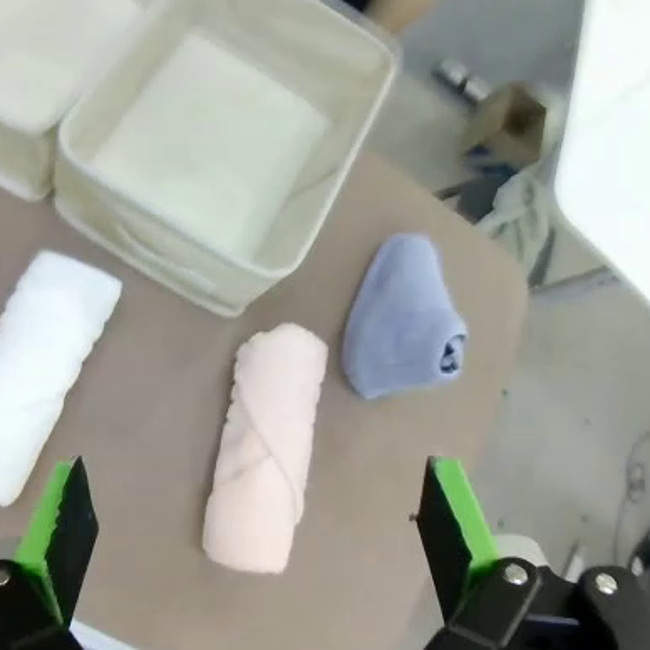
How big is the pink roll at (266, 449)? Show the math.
Real span ≈ 22.8 cm
Edge pixels: (242, 572), (291, 323)
Span in pixels = √((291 - 242)² + (572 - 323)²) = 254 px
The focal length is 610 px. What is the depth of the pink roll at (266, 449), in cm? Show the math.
Distance from the camera = focal length · real span / span in pixels = 610 · 22.8 / 254 = 54.8 cm
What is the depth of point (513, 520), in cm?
175.9
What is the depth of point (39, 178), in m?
0.522
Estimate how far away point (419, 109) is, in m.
1.898
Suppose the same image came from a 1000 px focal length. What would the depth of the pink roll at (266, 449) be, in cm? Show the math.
Distance from the camera = focal length · real span / span in pixels = 1000 · 22.8 / 254 = 89.8 cm
